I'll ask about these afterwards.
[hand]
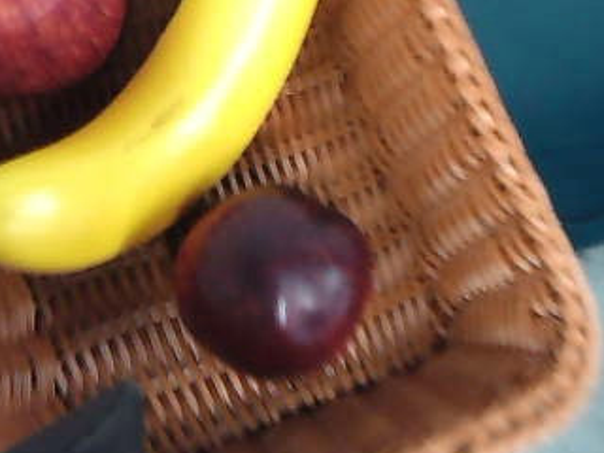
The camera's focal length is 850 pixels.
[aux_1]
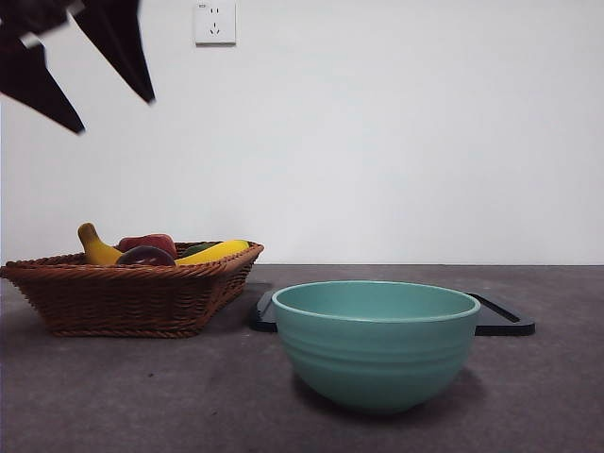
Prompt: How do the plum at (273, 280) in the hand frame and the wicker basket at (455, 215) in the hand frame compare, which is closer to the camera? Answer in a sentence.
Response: Of the plum at (273, 280) in the hand frame and the wicker basket at (455, 215) in the hand frame, the camera is closer to the plum.

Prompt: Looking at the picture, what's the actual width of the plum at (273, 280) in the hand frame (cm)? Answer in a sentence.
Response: Width-wise, the plum at (273, 280) in the hand frame comes in at 5.7 centimetres.

